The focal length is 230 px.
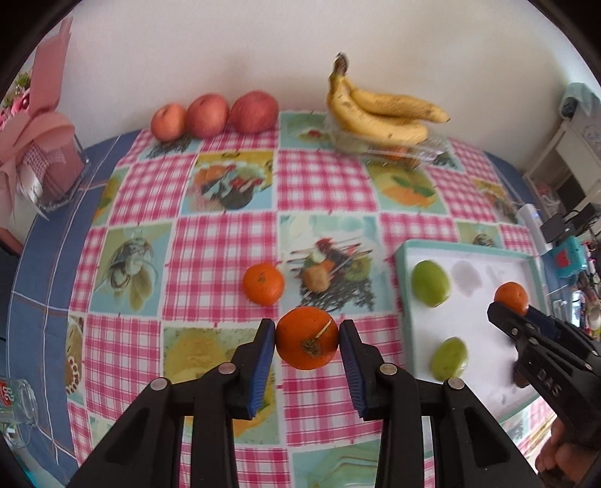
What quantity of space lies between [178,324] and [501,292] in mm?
294

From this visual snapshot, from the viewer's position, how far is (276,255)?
0.779ft

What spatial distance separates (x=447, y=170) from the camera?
337 mm

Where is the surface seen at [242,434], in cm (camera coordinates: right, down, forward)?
(-5.6, 15.4, 16.2)

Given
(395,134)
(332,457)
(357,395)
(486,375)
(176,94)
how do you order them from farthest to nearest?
1. (176,94)
2. (395,134)
3. (486,375)
4. (332,457)
5. (357,395)

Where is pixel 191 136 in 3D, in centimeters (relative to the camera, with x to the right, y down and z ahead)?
(-19.4, -22.2, 31.9)

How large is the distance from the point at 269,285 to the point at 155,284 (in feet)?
0.432

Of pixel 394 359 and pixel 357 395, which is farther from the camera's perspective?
pixel 394 359

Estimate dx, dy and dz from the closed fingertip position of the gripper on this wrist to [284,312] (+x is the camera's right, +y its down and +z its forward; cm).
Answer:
(-1.8, 1.1, 8.4)

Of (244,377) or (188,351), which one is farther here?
(188,351)

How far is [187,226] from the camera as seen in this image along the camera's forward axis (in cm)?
24.1

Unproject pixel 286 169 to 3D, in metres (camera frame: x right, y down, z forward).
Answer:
(-0.023, -0.124, 0.284)

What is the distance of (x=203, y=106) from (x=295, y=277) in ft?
0.959

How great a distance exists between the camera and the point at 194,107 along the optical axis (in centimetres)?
26.4

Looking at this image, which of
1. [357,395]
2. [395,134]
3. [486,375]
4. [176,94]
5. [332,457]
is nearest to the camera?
[357,395]

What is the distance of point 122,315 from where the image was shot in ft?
0.626

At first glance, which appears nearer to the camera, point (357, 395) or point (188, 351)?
point (357, 395)

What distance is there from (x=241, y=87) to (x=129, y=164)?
0.236m

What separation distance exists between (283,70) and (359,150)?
0.207m

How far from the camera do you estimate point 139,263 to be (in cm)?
21.7

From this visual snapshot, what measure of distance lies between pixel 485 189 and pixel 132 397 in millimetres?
629

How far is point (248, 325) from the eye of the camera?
206 mm

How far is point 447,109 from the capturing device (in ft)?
1.106

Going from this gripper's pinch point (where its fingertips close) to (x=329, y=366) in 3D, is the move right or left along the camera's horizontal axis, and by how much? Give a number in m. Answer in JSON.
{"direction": "right", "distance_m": 0.024}

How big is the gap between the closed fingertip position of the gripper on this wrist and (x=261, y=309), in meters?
0.093

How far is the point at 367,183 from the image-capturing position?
285mm

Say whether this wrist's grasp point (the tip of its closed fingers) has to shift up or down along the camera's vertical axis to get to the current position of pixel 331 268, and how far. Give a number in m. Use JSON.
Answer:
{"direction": "up", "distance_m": 0.031}
